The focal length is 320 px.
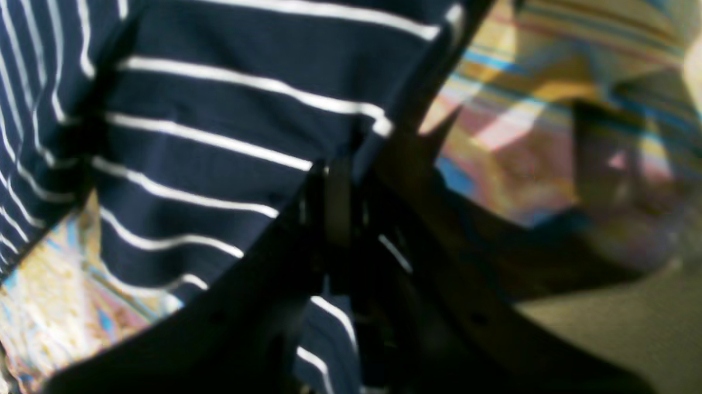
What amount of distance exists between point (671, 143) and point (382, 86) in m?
0.078

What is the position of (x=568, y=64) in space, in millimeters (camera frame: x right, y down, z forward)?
(59, -36, 87)

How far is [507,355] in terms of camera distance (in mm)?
50

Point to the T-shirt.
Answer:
(217, 135)

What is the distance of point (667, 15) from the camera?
78 millimetres

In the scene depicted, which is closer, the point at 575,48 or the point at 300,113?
the point at 575,48

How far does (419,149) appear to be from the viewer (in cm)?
9.9

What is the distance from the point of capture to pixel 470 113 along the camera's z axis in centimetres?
9.9

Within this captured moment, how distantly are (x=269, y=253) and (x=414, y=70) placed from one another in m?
0.065

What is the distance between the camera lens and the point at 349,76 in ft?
0.334

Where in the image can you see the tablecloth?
[534,124]

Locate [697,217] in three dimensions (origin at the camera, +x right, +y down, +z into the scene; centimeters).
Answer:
(9.3, 0.5, 8.5)

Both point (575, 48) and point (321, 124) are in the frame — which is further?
point (321, 124)

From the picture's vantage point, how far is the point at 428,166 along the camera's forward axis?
100 mm

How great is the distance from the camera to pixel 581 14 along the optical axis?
0.083 metres

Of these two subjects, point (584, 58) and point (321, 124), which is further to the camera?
point (321, 124)

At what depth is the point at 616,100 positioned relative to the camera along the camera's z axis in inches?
3.35

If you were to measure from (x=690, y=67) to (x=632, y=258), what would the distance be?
0.170 ft

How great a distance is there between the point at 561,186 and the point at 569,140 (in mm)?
13
